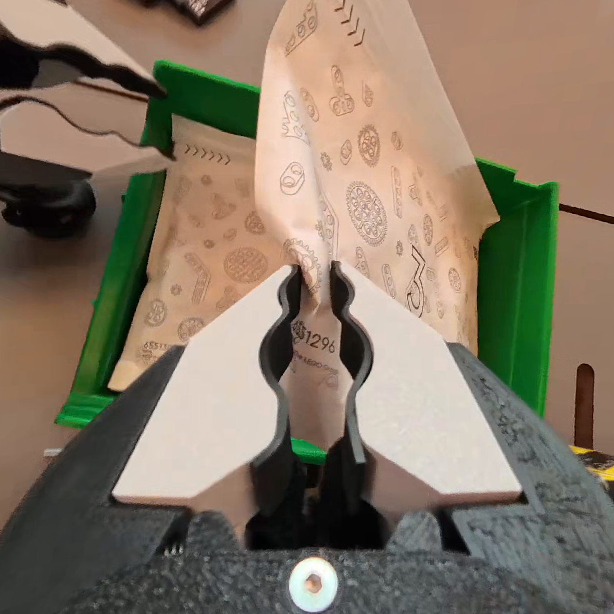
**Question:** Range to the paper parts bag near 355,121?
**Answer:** 18.0 centimeters

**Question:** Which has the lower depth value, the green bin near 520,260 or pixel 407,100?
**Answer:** Pixel 407,100

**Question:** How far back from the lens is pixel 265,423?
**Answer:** 7.6 centimeters

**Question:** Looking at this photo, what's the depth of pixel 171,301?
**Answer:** 28.0 centimeters

